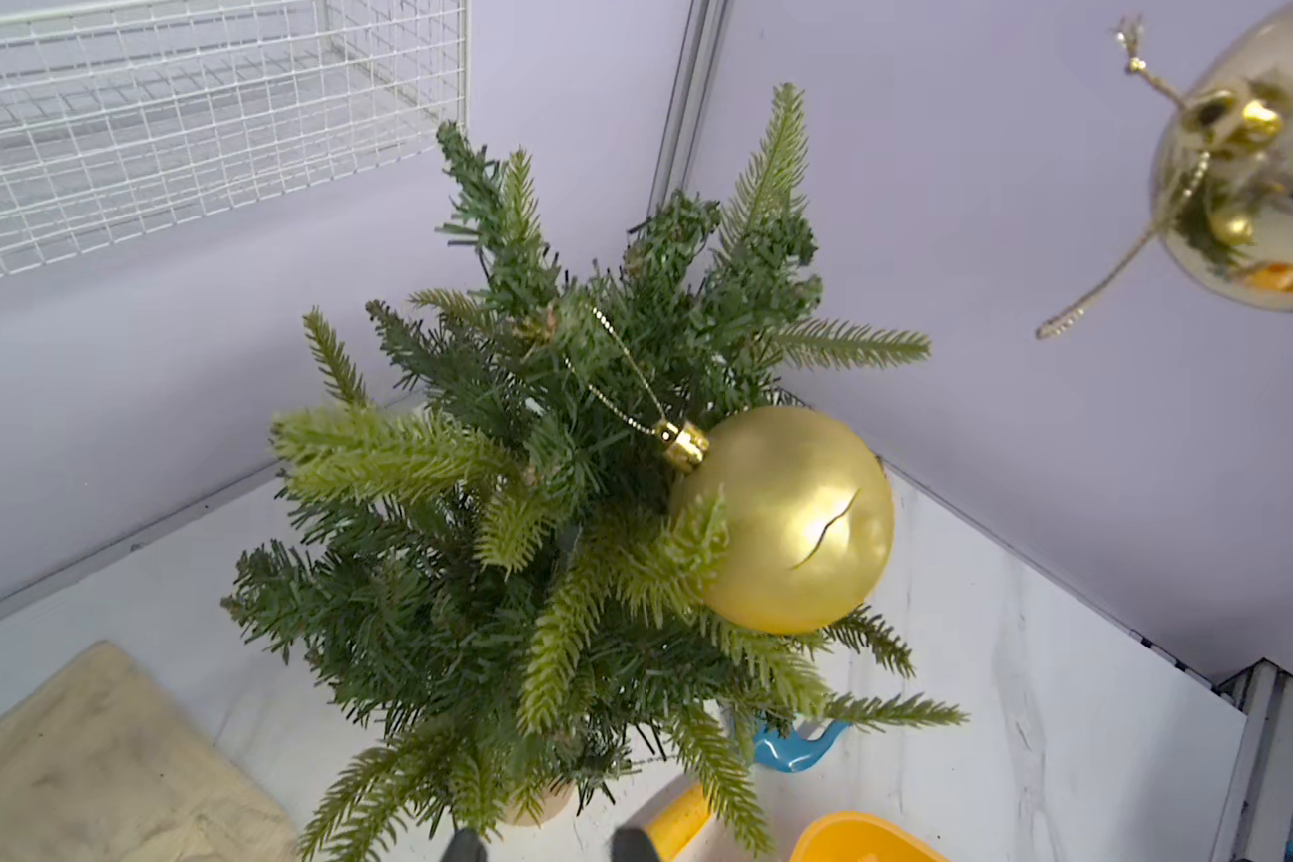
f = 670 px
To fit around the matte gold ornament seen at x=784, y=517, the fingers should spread 43 millimetres.
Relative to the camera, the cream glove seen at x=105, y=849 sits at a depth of 404 millimetres.
